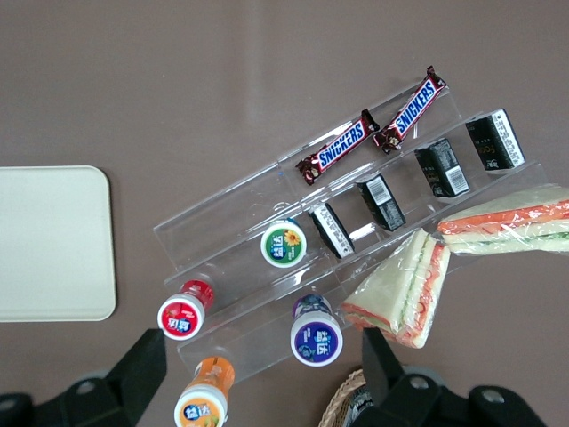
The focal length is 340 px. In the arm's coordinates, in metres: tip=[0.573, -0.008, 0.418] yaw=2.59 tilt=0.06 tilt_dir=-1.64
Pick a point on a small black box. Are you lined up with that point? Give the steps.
Small black box: pixel (330, 228)
Where the gripper would land: (287, 242)
Error right in the image ≈ 0.053 m
Error up in the image ≈ 0.013 m
Image right, in the arm's axes = (cos(yaw), sin(yaw)) = (cos(2.59), sin(2.59)) = (-0.852, 0.524)
Image up, in the arm's axes = (-sin(yaw), cos(yaw)) = (-0.524, -0.852)
Move = error right · image right + error up · image up = 0.053 · (-0.852, 0.524) + 0.013 · (-0.524, -0.852) = (-0.052, 0.017) m
Goal = tip + move = (0.573, -0.008) + (-0.052, 0.017) = (0.521, 0.009) m
Length of the move = √((-0.052)² + 0.017²) = 0.055 m
Lined up (within 0.02 m)? 0.055 ≥ 0.02, so no
